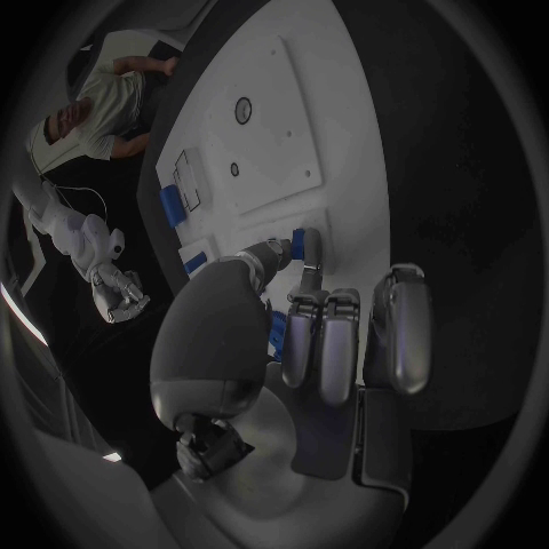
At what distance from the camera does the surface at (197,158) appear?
17.5cm.
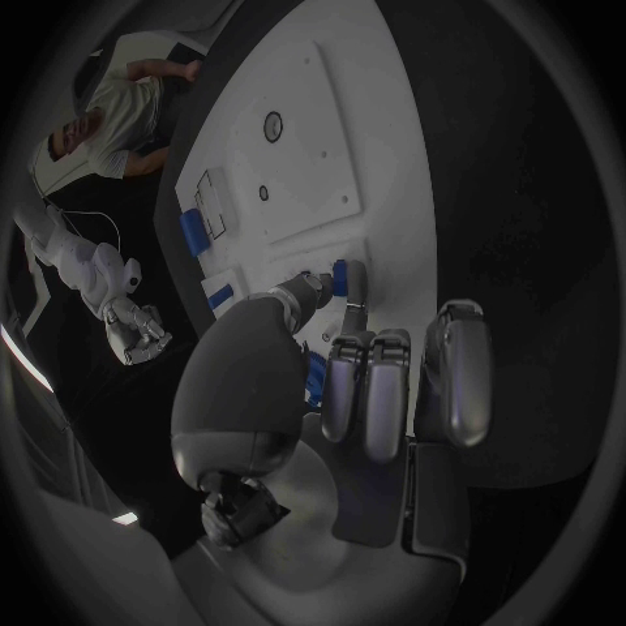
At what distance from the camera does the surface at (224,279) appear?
25.3cm.
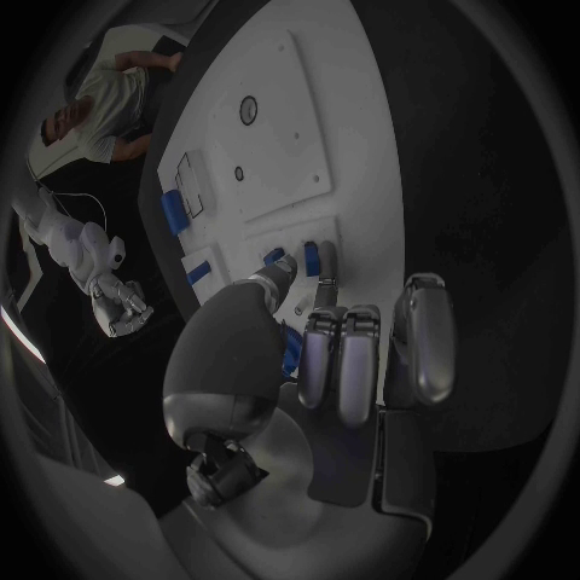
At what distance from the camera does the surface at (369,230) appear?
11.5cm.
